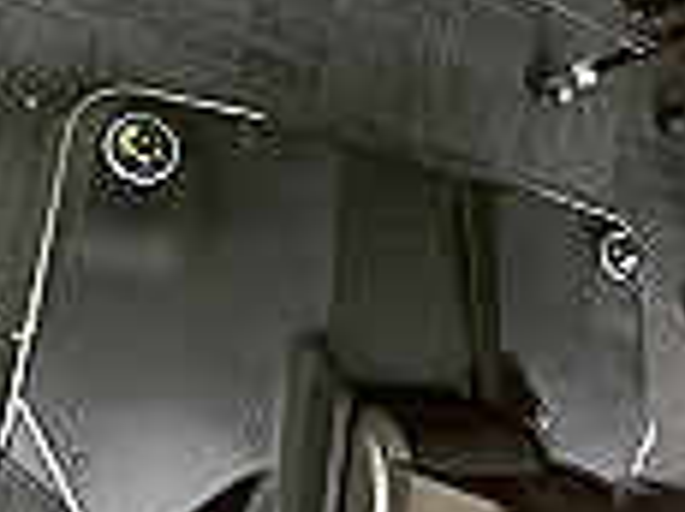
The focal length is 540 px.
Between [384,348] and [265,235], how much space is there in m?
0.160

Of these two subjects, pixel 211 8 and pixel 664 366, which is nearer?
pixel 211 8

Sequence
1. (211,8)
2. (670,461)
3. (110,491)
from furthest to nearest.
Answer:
(670,461)
(211,8)
(110,491)

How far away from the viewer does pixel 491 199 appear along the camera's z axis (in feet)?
1.882

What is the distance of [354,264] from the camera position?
1.688ft

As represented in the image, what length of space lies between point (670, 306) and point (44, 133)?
43.21 inches

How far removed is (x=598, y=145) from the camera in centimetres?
99.8

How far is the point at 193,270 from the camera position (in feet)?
1.345

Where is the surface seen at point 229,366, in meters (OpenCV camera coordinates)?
(-0.087, 0.085, 0.411)

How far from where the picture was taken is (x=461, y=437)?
0.401 metres

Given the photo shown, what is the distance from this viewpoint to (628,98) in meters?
1.040

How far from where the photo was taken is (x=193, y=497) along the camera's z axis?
0.386m

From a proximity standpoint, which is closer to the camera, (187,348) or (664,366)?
(187,348)

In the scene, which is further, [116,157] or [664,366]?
[664,366]

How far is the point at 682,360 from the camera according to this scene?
3.410ft

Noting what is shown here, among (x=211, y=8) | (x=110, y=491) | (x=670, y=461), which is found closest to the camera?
(x=110, y=491)

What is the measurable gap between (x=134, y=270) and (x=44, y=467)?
0.470 ft

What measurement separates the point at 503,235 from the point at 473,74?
435 mm

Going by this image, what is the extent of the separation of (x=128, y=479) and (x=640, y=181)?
1.033 m

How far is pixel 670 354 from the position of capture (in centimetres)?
102.8

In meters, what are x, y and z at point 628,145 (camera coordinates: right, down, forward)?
(0.553, -0.213, 1.031)

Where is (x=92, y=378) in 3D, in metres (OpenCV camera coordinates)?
(-0.173, 0.085, 0.368)

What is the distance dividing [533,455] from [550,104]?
2.383 feet
